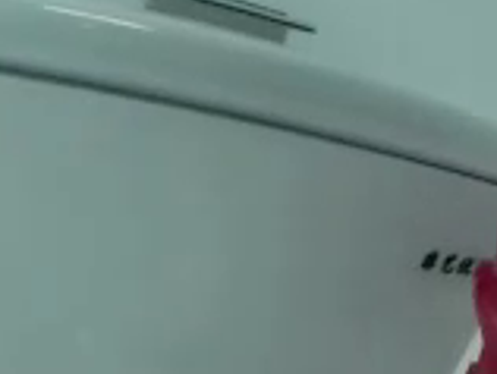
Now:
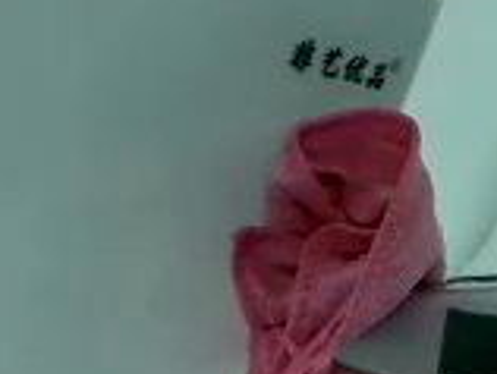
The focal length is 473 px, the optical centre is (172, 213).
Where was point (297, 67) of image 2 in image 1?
[425, 268]
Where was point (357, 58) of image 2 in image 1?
[466, 259]
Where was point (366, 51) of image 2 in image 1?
[473, 254]
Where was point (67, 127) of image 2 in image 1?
[278, 299]
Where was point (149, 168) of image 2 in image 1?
[320, 324]
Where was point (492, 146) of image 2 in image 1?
out of view
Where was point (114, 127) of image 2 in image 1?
[304, 300]
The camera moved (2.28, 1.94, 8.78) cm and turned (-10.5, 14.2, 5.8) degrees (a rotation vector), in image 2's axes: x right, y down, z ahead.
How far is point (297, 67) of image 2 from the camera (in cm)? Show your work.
Match in image 1: (425, 268)
Lens distortion: too large to triangulate
Estimated depth: about 13.5 cm
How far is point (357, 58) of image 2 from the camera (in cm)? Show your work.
Match in image 1: (466, 259)
Lens distortion: too large to triangulate
Estimated depth: about 14.2 cm
